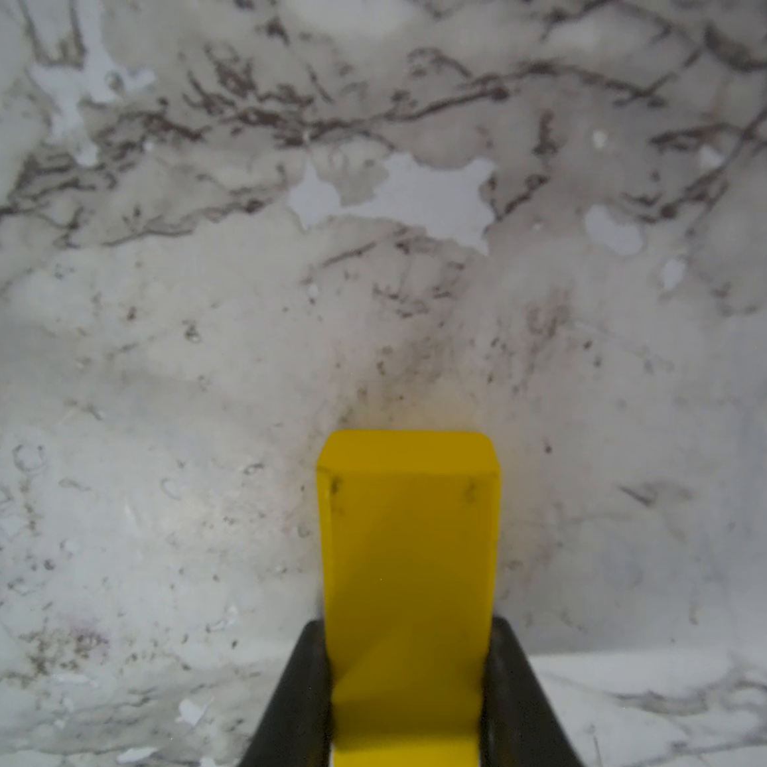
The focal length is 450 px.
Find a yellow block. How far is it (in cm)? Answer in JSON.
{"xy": [407, 488], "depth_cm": 6.9}
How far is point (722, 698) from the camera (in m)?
0.101
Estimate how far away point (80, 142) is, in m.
0.071
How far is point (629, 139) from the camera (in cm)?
6.8
